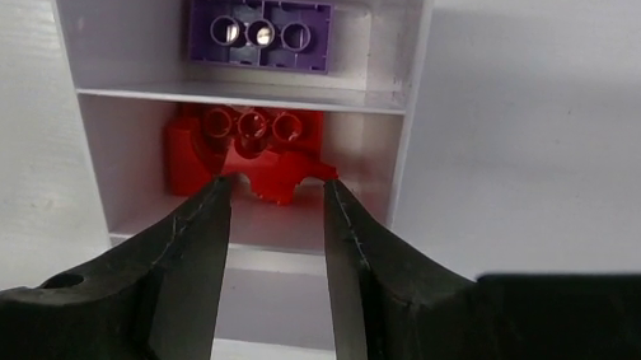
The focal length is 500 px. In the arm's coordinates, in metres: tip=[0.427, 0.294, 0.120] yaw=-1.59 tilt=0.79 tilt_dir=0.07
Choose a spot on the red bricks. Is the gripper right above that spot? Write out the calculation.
Red bricks: pixel (251, 150)
Going straight down, the gripper lands at: (294, 159)
Error right in the picture ~ -0.019 m
Error up in the picture ~ 0.003 m
Picture right, in the arm's axes = (cos(yaw), sin(yaw)) = (cos(-1.59), sin(-1.59)) = (-0.019, -1.000)
Picture up, in the arm's axes = (-sin(yaw), cos(yaw)) = (1.000, -0.019)
Move = error right * picture right + error up * picture up = -0.019 * (-0.019, -1.000) + 0.003 * (1.000, -0.019) = (0.003, 0.019) m
Target = tip + move = (0.427, 0.294) + (0.003, 0.019) = (0.430, 0.313) m
Distance to move = sqrt(0.003**2 + 0.019**2) = 0.019 m
Lined up (within 0.02 m)? 0.019 < 0.02, so yes
